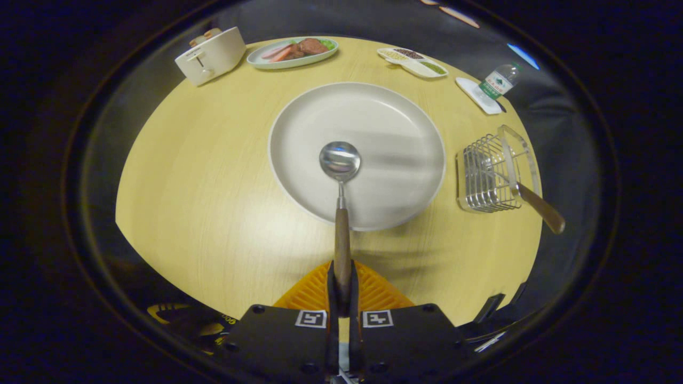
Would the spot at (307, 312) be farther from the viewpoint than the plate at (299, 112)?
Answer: No.
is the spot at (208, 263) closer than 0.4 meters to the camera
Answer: Yes.
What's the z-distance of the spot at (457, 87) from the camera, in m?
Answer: 0.279 meters.
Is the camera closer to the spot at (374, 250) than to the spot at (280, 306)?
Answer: No.
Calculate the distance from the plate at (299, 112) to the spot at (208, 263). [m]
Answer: 0.264 meters.
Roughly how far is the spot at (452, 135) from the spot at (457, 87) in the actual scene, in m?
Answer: 0.231 meters.
